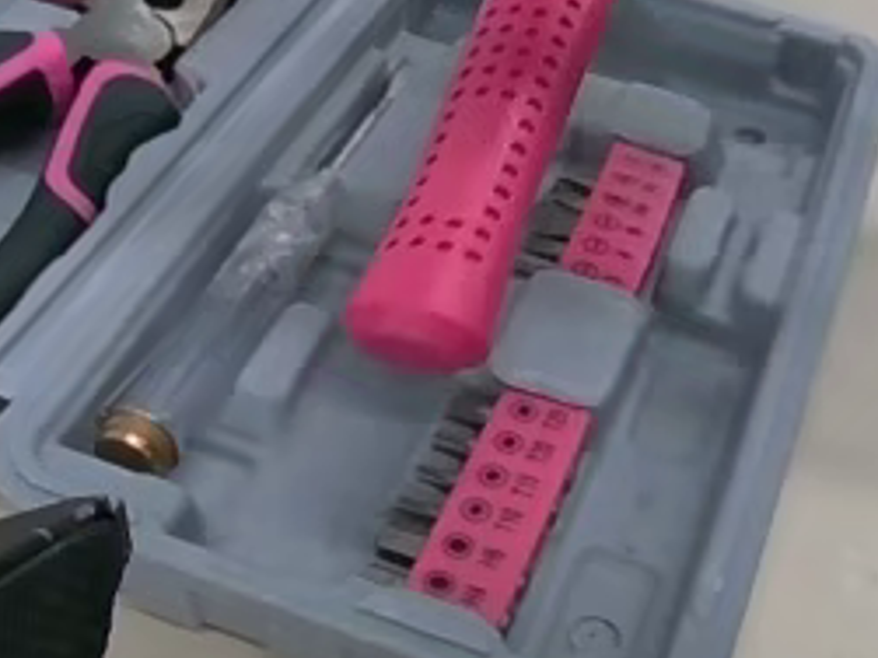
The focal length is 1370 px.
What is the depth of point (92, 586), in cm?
9.4
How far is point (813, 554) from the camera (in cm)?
23.6
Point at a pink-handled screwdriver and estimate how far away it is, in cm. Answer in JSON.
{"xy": [428, 299], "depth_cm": 19.9}
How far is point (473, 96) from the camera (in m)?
0.221
